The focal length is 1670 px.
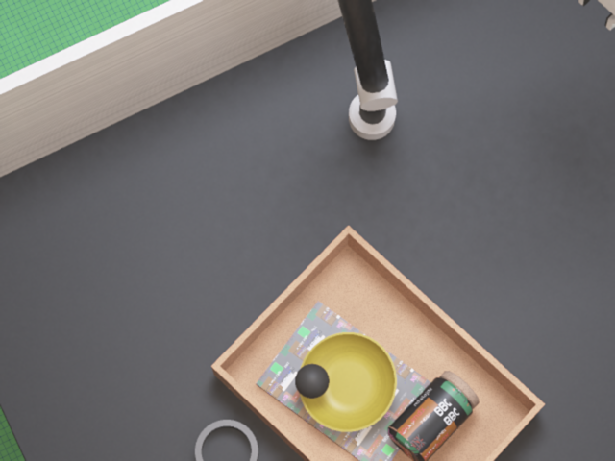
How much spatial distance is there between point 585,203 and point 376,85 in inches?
16.52

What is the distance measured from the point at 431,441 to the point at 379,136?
50.2 cm

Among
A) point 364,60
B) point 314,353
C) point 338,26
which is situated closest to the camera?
point 364,60

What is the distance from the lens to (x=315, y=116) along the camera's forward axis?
2669 millimetres

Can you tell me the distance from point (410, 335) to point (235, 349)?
0.915 ft

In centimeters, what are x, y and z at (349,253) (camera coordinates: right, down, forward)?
(6.5, 3.5, 261.0)

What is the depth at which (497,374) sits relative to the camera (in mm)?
2518

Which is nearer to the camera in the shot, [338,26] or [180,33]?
[180,33]

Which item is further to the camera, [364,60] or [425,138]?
[425,138]

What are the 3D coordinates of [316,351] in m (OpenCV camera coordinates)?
(0.014, 0.183, 2.527)

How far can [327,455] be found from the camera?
99.59 inches

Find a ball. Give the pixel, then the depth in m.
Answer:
(311, 380), 2.471 m

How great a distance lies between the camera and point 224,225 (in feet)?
8.609

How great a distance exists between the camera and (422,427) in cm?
245.4

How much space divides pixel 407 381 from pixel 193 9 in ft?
2.141

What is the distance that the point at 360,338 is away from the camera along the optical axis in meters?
2.517

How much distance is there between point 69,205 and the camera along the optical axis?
8.635ft

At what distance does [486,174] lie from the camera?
8.679 feet
